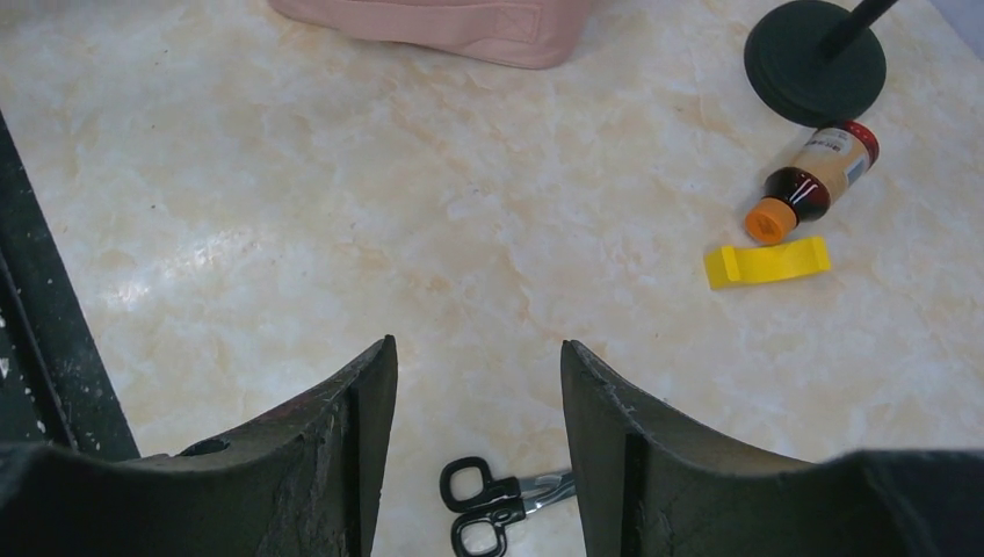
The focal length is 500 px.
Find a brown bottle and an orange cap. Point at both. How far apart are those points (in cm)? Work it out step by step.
Brown bottle: at (808, 185), depth ≈ 33.3 cm
Orange cap: at (769, 223), depth ≈ 33.5 cm
Offset in the image plane ≈ 3.6 cm
Depth offset = 33.5 - 33.3 = 0.2 cm
Distance = sqrt(offset in the image plane^2 + depth offset^2) = sqrt(3.6^2 + 0.2^2) = 3.6 cm
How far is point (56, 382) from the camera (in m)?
0.309
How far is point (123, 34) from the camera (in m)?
0.367
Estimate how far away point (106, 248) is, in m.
0.329
